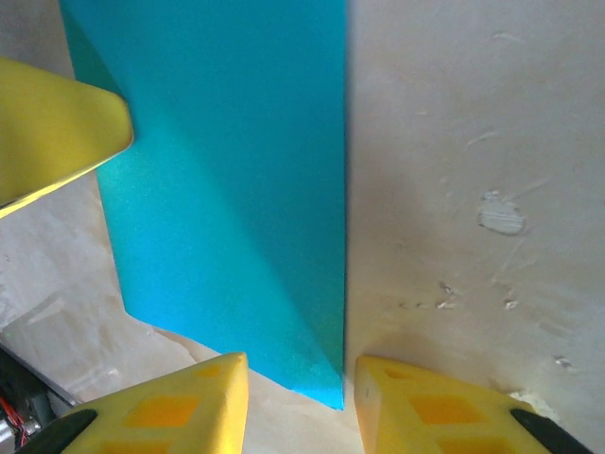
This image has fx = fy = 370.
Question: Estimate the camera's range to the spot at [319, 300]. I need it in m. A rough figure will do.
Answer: 0.09 m

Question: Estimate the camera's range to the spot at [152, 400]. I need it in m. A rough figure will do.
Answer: 0.07 m

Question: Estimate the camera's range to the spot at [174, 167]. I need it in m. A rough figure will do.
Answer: 0.11 m

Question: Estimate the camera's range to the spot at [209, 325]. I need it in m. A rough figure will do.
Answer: 0.12 m

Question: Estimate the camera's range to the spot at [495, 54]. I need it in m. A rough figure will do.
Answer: 0.06 m

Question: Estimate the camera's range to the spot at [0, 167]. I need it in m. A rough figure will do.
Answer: 0.08 m

